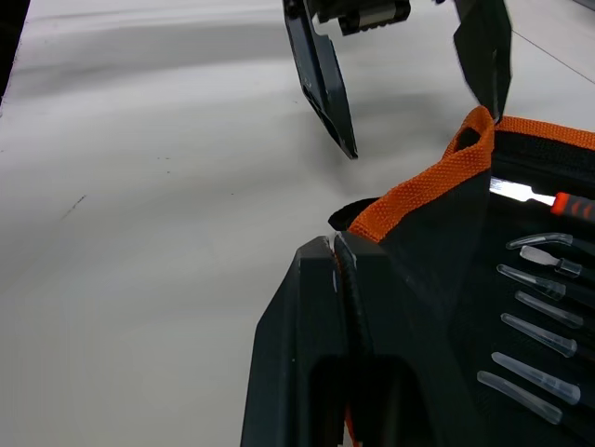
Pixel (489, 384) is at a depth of 12.5 centimetres.
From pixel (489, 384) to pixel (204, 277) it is 10.9 centimetres.
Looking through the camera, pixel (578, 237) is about 15.7 centimetres away.
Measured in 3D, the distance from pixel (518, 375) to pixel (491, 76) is 12.4 centimetres.
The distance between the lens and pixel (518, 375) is 12.6 centimetres.
